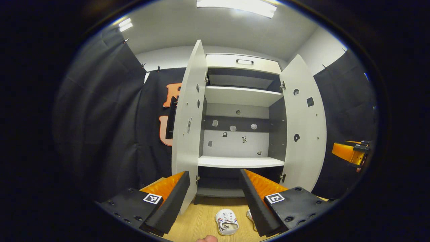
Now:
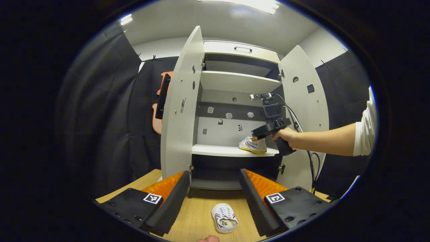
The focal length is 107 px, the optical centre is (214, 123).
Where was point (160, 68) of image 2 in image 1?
[165, 79]
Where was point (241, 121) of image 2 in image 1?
[245, 133]
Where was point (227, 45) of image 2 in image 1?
[229, 58]
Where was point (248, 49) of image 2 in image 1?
[250, 61]
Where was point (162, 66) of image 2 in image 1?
[167, 77]
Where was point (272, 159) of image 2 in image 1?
[274, 169]
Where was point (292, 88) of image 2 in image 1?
[293, 101]
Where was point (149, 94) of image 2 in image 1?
[155, 106]
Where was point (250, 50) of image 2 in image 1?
[251, 62]
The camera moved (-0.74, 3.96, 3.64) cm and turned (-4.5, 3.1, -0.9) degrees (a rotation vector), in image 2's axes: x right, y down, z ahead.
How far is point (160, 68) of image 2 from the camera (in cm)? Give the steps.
In image 1: (165, 79)
Lens distortion: too large to triangulate
Depth by eye ≈ 91.9 cm
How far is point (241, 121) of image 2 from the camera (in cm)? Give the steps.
In image 1: (245, 133)
Lens distortion: small
With the camera's turn undone = (245, 133) rotated by (4.5, -3.1, 0.9) degrees = (239, 125)
Shift in y = 125 - 121 = 4 px, too small to triangulate
Depth by eye ≈ 73.3 cm
